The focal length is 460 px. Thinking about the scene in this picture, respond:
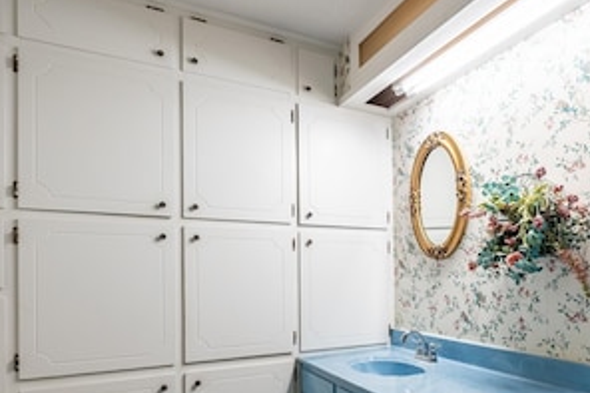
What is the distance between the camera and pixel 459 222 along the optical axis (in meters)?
2.06

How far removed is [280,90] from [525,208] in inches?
55.6

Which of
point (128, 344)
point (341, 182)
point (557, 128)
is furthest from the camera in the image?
point (341, 182)

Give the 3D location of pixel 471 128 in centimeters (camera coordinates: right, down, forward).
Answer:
(84, -30, 207)

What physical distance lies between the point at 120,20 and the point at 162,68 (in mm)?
237

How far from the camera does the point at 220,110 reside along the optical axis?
237 centimetres

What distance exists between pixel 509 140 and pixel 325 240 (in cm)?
106

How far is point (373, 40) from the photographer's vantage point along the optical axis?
7.55 ft

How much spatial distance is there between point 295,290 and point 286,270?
0.38 ft

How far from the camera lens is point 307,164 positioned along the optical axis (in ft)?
8.14

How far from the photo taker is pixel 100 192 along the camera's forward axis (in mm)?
2134

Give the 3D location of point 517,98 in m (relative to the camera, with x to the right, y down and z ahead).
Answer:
(0.93, -0.39, 1.82)

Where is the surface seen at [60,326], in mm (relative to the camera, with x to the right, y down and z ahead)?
(-906, 549, 1988)

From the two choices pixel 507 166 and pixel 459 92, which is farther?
pixel 459 92

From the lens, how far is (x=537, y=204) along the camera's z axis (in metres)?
1.51

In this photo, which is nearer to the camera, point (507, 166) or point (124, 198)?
point (507, 166)

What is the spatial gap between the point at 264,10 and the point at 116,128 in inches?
34.3

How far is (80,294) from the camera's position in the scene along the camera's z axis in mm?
2037

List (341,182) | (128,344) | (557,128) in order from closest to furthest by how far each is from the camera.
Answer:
(557,128), (128,344), (341,182)

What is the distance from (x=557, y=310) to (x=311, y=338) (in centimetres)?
126

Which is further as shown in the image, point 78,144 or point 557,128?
point 78,144

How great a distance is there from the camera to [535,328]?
5.15 feet

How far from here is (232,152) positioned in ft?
7.72
